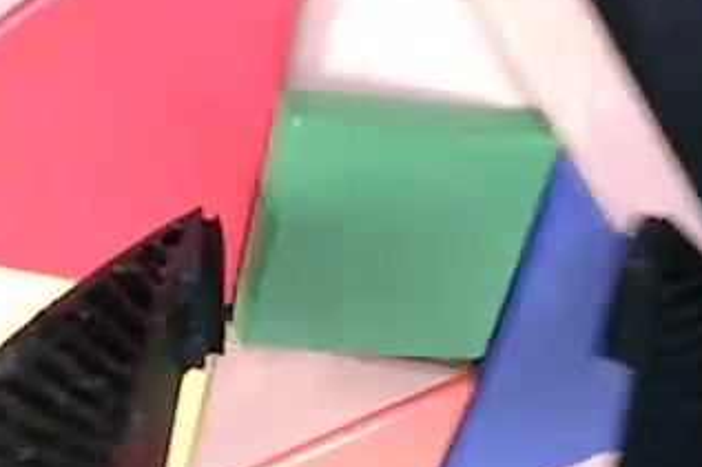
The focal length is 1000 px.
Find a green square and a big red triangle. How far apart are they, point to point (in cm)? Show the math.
Green square: pixel (388, 226), depth ≈ 13.7 cm
Big red triangle: pixel (89, 91), depth ≈ 13.3 cm
Offset in the image plane ≈ 4.4 cm
Depth offset = 13.7 - 13.3 = 0.4 cm
Total distance = √(offset in the image plane² + depth offset²) = √(4.4² + 0.4²) = 4.4 cm
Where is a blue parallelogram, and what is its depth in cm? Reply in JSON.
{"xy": [539, 359], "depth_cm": 15.1}
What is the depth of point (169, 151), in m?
0.137
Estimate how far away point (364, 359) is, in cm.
15.3
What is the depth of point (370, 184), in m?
0.134
